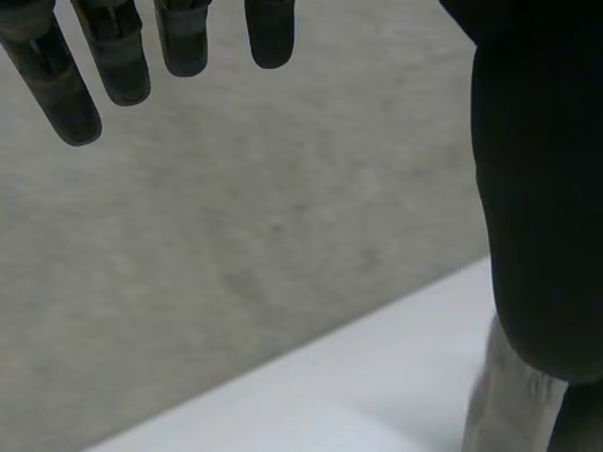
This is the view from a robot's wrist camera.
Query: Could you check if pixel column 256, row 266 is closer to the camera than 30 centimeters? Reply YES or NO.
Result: NO
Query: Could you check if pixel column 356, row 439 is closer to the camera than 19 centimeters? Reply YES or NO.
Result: NO
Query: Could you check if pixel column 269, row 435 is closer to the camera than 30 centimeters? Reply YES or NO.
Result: NO
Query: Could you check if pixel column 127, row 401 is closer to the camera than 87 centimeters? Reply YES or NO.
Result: YES
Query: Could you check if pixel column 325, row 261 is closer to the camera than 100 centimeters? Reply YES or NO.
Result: YES
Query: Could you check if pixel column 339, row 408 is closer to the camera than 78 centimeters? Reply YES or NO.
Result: YES
